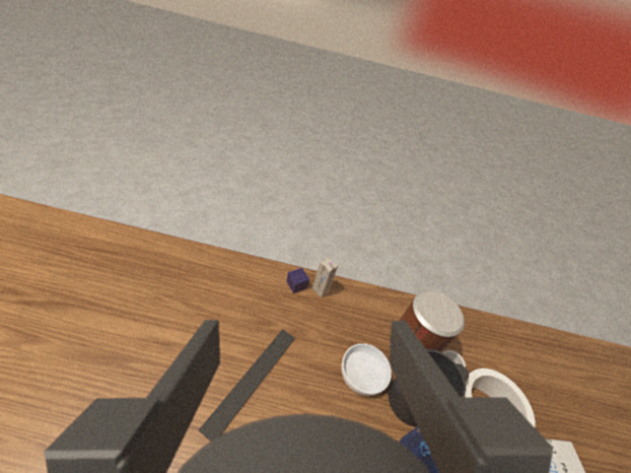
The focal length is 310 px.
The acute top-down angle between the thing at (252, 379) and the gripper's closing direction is 57 degrees.
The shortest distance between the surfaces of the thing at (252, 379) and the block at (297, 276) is 7.2 centimeters.
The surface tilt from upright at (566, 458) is 90 degrees.
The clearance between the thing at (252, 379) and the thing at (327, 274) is 9.2 centimeters.
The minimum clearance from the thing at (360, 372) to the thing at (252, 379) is 8.0 centimeters.
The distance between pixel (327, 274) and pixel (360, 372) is 15.5 centimeters.
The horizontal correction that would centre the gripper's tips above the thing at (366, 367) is 17.9 centimeters.
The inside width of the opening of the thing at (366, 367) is 7.0 centimeters.
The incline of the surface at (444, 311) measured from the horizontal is 0 degrees.
